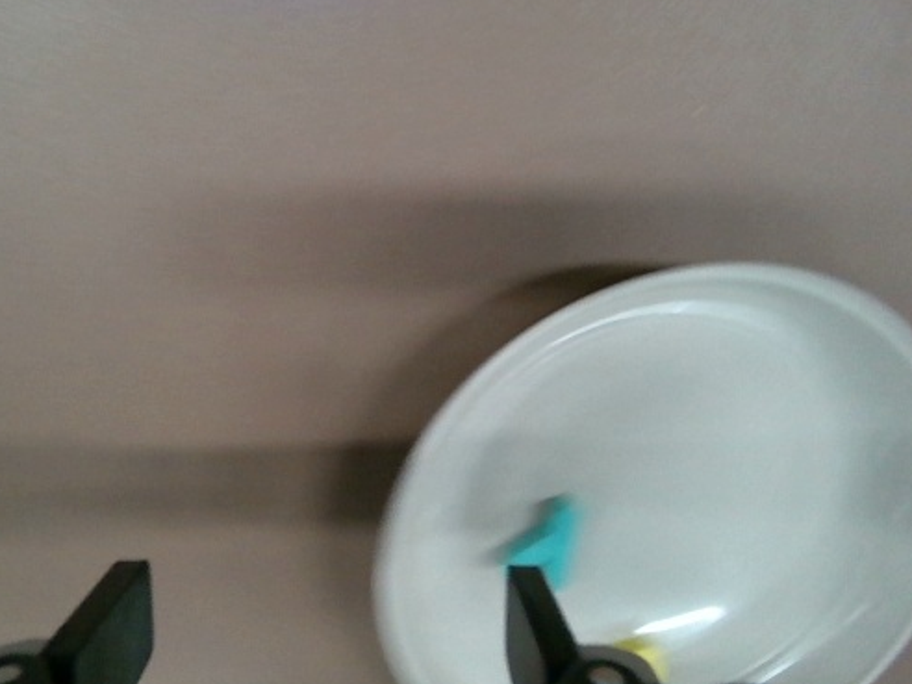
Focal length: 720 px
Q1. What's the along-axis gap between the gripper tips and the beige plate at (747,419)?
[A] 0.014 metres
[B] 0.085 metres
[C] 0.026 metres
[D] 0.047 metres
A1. [B] 0.085 metres

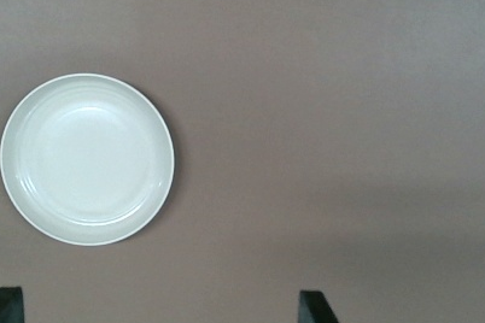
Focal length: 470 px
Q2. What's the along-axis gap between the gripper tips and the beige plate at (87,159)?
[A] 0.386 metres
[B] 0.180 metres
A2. [A] 0.386 metres

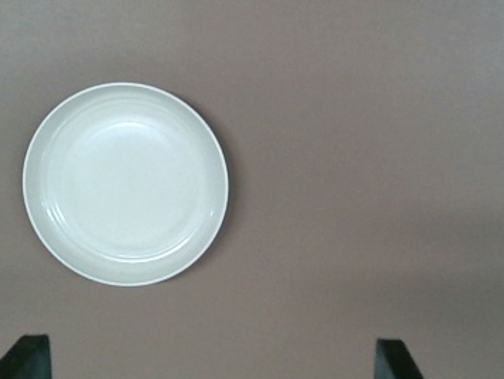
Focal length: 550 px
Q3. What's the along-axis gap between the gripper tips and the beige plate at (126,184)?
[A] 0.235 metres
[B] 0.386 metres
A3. [B] 0.386 metres

